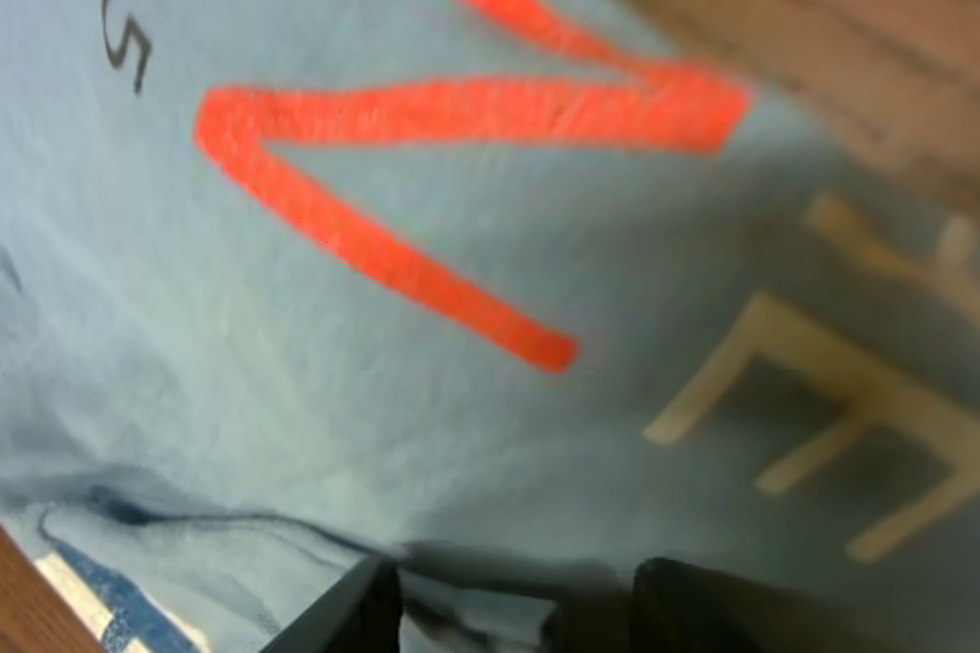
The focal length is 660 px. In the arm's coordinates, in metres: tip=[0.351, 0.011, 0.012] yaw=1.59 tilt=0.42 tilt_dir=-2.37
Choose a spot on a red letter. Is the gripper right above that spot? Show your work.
Red letter: pixel (461, 134)
Spot straight below the gripper: (511, 595)
Gap right in the image ≈ -0.002 m
Gap up in the image ≈ 0.061 m
Image right, in the arm's axes = (cos(yaw), sin(yaw)) = (cos(1.59), sin(1.59)) = (-0.019, 1.000)
Image up, in the arm's axes = (-sin(yaw), cos(yaw)) = (-1.000, -0.019)
Move = gap right × image right + gap up × image up = -0.002 × (-0.019, 1.000) + 0.061 × (-1.000, -0.019) = (-0.061, -0.003) m
Goal = tip + move = (0.351, 0.011) + (-0.061, -0.003) = (0.290, 0.008) m
Length of the move = √((-0.061)² + (-0.003)²) = 0.061 m
Lined up (within 0.02 m)? 0.061 ≥ 0.02, so no
